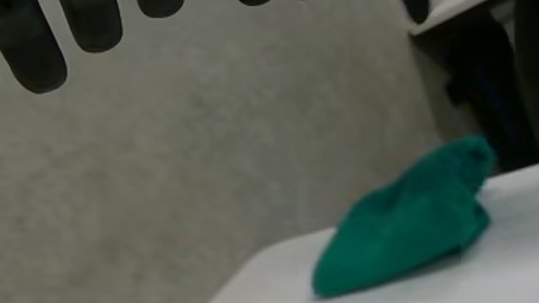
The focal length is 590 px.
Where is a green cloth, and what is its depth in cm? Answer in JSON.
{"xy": [427, 216], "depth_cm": 60.6}
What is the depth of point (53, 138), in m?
0.797
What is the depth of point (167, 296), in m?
0.873
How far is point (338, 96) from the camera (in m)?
1.357
